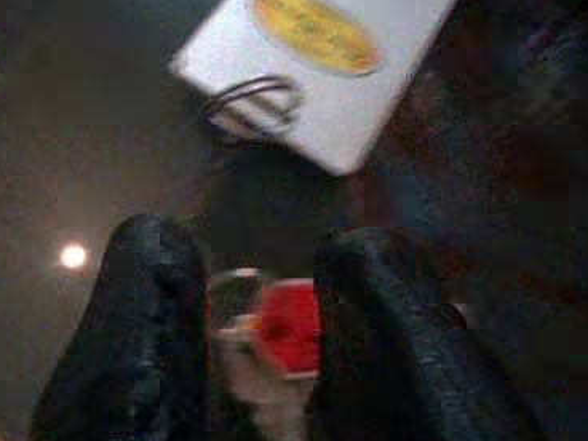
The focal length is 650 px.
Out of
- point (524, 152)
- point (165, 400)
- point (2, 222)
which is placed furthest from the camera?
point (524, 152)

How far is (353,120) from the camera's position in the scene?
15.6 centimetres

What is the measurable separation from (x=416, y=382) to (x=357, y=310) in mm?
14

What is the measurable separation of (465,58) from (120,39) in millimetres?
93

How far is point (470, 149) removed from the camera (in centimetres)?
17.1

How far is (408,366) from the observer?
2.70 inches

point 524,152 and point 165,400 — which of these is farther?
point 524,152

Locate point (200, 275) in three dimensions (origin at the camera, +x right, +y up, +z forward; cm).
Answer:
(-1.3, -0.7, 8.6)

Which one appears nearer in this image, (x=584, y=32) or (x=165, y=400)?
(x=165, y=400)

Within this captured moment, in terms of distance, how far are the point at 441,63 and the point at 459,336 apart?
122 millimetres

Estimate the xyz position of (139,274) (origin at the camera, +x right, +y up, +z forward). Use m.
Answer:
(-0.019, -0.006, 0.075)

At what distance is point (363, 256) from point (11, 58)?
0.11m

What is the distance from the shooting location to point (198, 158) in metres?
0.15

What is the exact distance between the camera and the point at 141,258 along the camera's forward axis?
0.08 meters

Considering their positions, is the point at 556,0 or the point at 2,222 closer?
the point at 2,222

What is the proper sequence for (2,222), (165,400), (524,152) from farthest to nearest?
(524,152)
(2,222)
(165,400)

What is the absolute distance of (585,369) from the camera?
15.7 cm

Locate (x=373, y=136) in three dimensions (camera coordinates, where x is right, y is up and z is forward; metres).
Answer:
(0.018, 0.020, 0.156)

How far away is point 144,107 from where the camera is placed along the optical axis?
0.15 metres

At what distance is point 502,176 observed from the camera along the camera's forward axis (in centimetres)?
17.1

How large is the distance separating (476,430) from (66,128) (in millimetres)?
120

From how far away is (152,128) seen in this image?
0.503 feet
